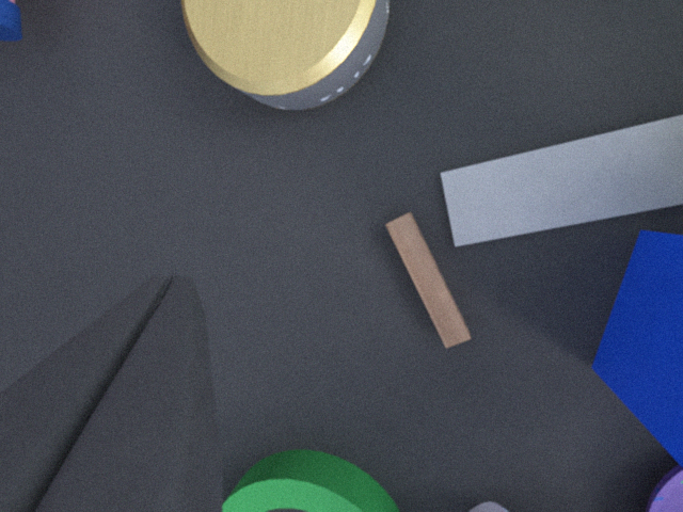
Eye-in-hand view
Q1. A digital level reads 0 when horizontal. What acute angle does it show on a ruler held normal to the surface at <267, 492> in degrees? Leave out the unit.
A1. 90

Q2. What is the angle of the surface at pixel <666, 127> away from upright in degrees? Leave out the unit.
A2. 90

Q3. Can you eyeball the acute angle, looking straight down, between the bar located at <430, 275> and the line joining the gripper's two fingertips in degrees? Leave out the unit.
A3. 61

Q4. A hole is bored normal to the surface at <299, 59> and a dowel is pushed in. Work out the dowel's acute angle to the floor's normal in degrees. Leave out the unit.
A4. 0

